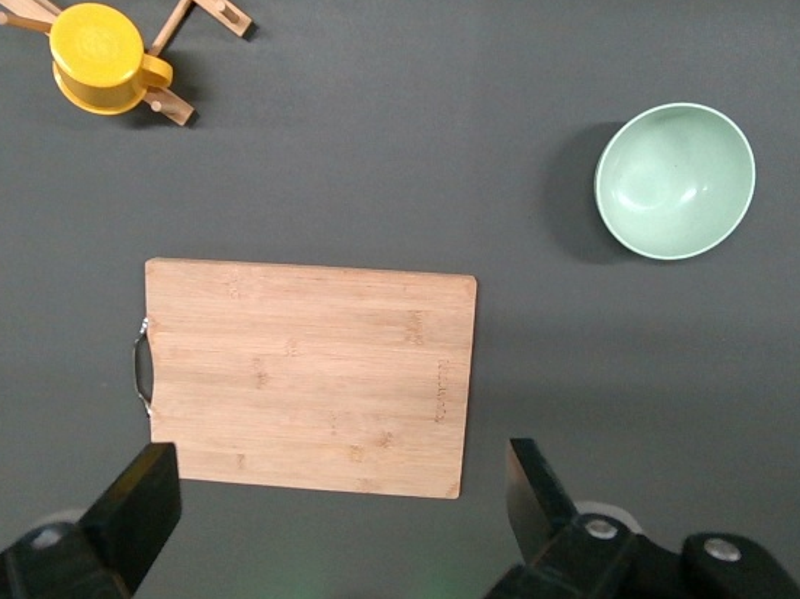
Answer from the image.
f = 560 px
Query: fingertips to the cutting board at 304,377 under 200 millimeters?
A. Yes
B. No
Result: B. No
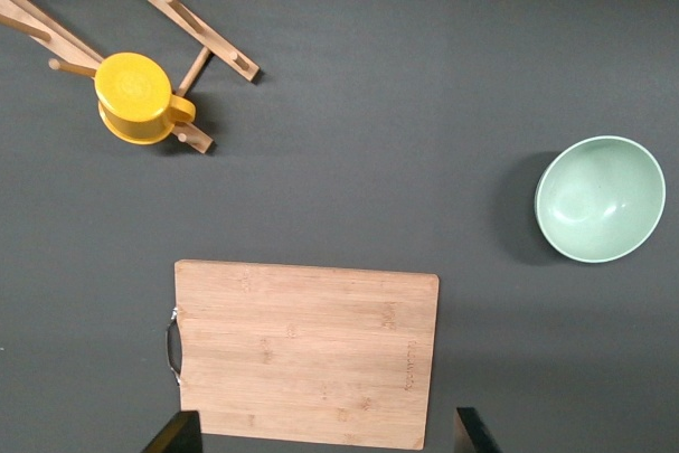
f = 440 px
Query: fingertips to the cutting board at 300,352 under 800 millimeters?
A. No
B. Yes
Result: B. Yes
